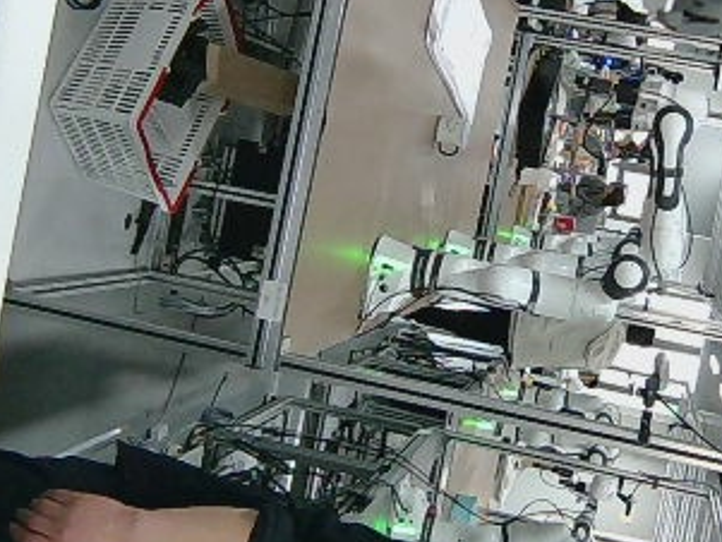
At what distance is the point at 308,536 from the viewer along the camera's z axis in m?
1.517

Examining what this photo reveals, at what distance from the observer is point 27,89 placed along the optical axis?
1070 millimetres

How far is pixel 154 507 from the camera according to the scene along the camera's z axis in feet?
5.482

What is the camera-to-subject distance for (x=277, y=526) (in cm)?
150.4

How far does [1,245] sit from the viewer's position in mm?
1084

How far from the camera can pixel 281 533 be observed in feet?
4.920
